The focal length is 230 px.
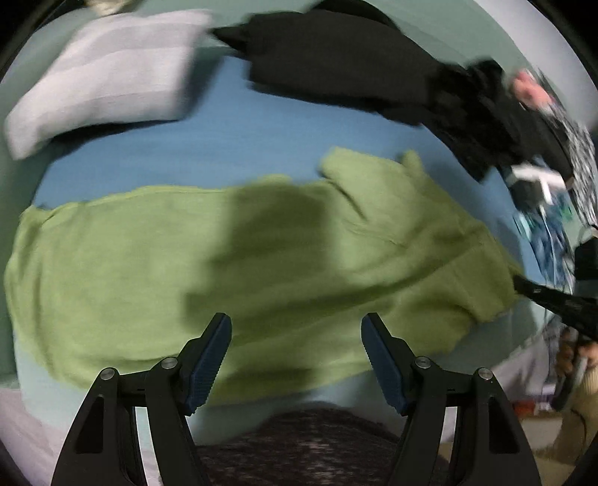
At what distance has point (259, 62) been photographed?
233 mm

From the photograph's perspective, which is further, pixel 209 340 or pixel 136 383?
pixel 209 340

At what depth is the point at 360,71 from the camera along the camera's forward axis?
252 millimetres

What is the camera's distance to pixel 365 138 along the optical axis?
292mm

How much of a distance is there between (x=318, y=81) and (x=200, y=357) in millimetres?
331

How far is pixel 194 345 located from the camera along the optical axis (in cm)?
8.1

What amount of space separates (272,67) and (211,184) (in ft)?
0.611

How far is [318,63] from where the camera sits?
0.242 meters

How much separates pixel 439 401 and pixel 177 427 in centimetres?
7.8

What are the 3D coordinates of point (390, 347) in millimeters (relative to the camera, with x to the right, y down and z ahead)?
(38, 37, 82)

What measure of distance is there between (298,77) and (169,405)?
346 millimetres

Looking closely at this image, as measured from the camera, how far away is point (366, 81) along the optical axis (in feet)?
0.844

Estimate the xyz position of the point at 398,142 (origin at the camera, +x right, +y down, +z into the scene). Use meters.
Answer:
(0.156, -0.172, 0.301)

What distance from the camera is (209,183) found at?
240 mm

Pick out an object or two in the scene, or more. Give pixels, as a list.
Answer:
- black garment [358,63]
- blue sheet [232,142]
- green garment [261,254]

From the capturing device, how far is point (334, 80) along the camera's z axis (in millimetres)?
252
